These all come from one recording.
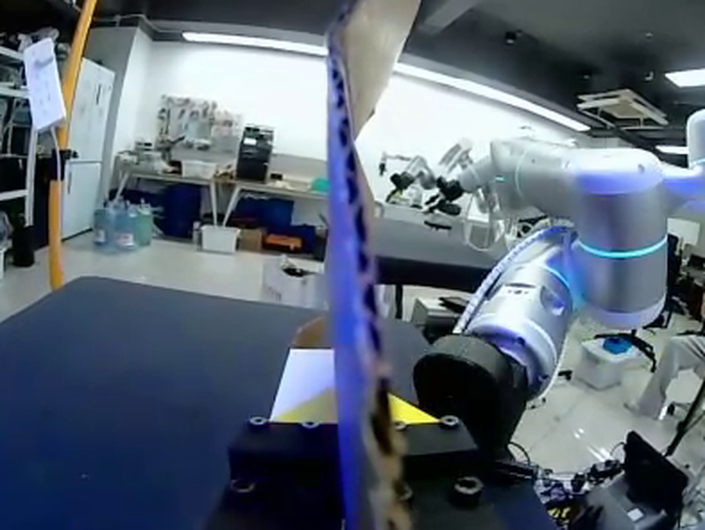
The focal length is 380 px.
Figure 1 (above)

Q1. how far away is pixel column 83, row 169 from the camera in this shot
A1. 3.26 m

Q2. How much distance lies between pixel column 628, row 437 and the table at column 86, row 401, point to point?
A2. 1.19 m

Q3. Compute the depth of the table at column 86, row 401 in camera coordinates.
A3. 0.30 m

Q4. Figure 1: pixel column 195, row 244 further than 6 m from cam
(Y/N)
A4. N

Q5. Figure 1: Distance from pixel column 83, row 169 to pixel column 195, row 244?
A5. 1.59 m

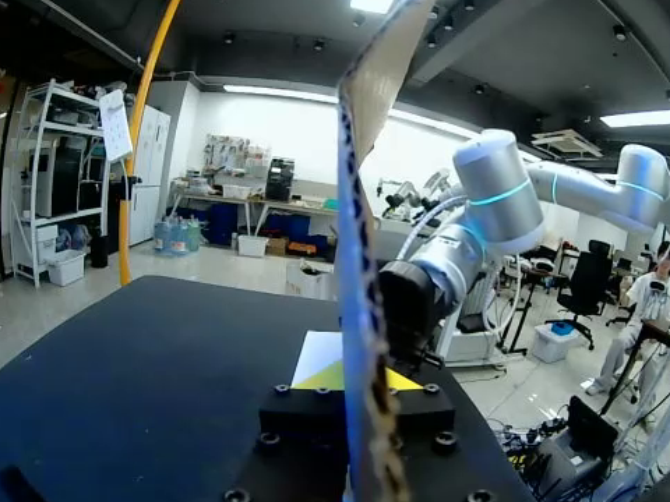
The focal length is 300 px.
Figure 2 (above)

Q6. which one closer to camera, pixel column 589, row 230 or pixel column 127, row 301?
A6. Pixel column 127, row 301

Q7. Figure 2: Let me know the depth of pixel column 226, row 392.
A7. 0.32 m

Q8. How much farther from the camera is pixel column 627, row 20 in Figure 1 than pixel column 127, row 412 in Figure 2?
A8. 2.24 m

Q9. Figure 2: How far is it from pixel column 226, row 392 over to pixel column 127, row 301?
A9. 0.34 m

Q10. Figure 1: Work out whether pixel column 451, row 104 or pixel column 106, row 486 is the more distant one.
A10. Pixel column 451, row 104

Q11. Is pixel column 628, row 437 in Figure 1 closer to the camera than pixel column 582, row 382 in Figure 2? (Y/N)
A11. Y

